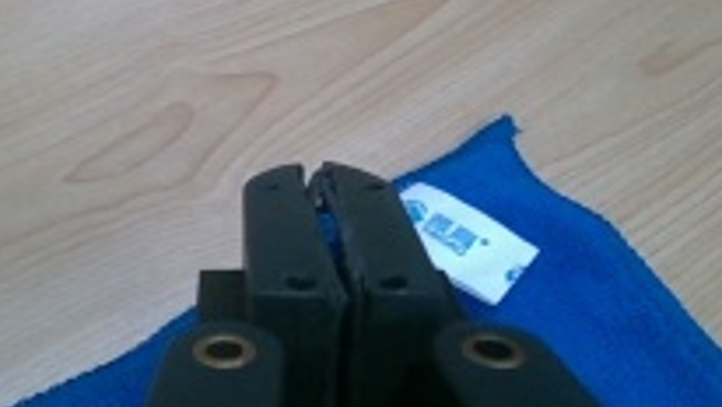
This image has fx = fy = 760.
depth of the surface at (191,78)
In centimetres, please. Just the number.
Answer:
18.9
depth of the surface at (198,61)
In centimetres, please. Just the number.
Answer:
19.2
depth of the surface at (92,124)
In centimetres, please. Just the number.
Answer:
17.3
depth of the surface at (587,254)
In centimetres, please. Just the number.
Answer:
19.6
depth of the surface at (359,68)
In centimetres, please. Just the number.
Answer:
21.0
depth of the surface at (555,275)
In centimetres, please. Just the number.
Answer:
19.2
